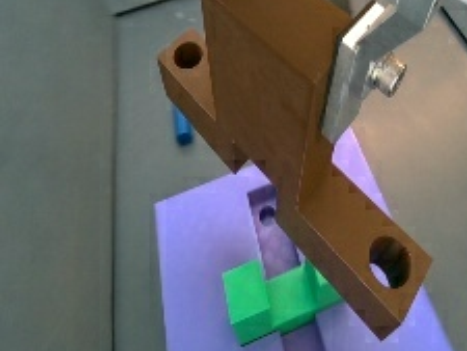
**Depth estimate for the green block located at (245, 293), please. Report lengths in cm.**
25

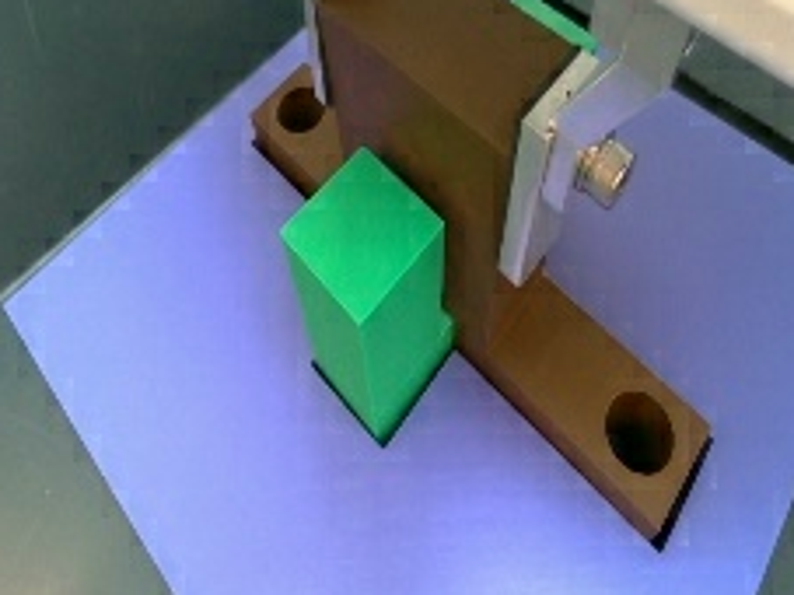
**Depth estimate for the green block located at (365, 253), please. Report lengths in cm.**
13

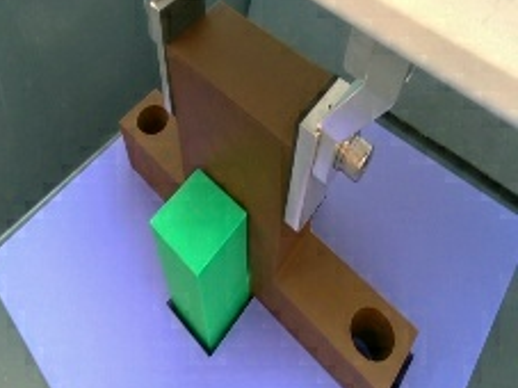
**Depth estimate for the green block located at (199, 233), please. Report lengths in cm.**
15

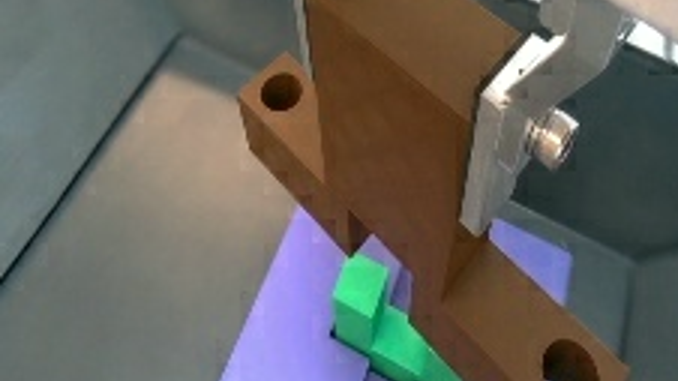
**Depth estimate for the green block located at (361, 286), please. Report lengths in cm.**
32

